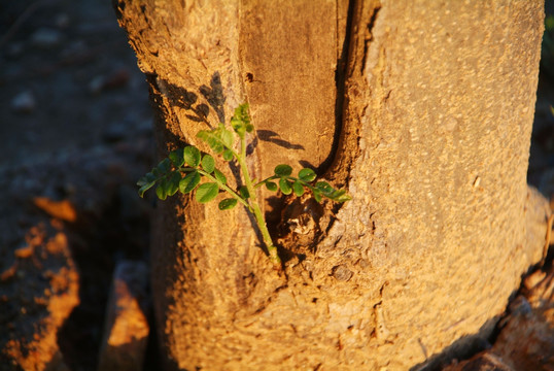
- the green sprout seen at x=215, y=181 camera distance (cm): 37
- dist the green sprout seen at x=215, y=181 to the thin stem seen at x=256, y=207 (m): 0.03
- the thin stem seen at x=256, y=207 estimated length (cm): 8
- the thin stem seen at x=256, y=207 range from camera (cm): 38
